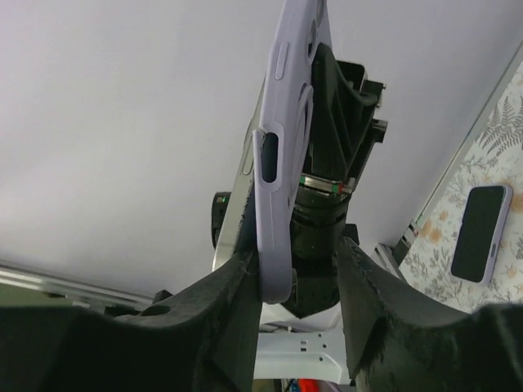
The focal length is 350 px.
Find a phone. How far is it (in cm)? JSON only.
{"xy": [489, 202], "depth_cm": 52.2}
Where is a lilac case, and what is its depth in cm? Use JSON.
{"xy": [281, 135], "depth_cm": 13.2}
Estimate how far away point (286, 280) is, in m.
0.129
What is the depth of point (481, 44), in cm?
64.9
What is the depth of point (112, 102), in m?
0.611
